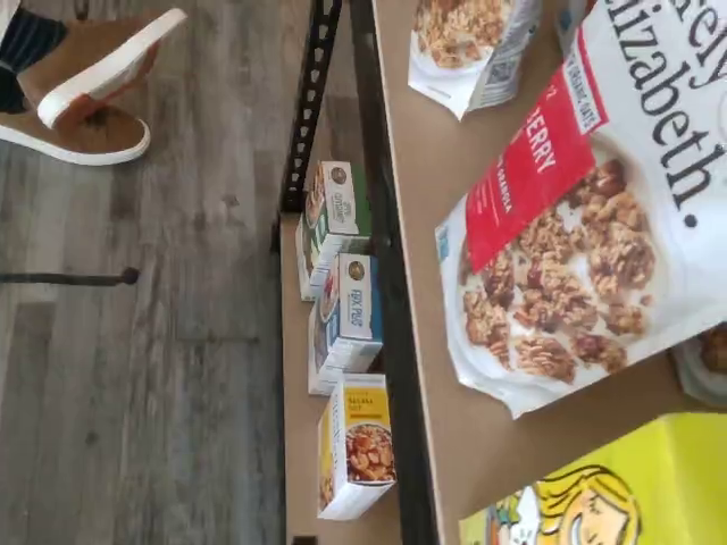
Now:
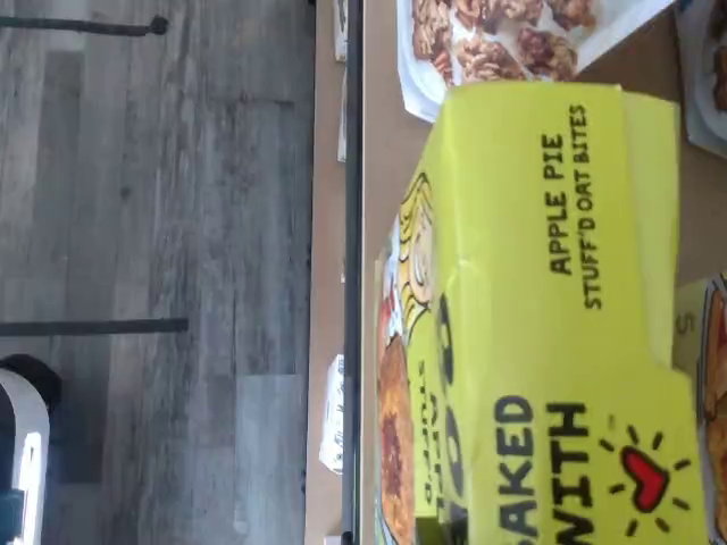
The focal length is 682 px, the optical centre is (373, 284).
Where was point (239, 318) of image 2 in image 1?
out of view
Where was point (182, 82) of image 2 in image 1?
[152, 326]
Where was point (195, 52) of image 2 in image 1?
[166, 298]
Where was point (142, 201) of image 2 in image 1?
[108, 446]
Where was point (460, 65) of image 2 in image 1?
[517, 352]
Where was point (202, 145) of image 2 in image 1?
[171, 386]
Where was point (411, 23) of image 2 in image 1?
[463, 316]
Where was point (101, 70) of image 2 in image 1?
[72, 319]
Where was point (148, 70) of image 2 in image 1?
[119, 317]
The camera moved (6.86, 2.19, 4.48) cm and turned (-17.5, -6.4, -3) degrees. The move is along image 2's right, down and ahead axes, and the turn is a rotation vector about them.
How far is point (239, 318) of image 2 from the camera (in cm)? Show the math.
Same point in image 1: out of view, so can't triangulate
Estimated depth ~ 99.4 cm
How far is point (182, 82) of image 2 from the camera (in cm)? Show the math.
Same point in image 1: (152, 326)
Lens distortion: small
Corrected for the turn = (152, 326) rotated by (17.5, 6.4, 3) degrees = (232, 106)
Parallax in x = 232 - 182 = 50 px
Pixels from centre = 232 - 373 = -141 px
Depth = (focal length * move right - pixels from centre * move ahead) / parallax = (682 * 6.86 - (-141) * 4.48) / 50 = (4678.52 - (-631.68)) / 50 = 5310.2 / 50 = 106.2 cm
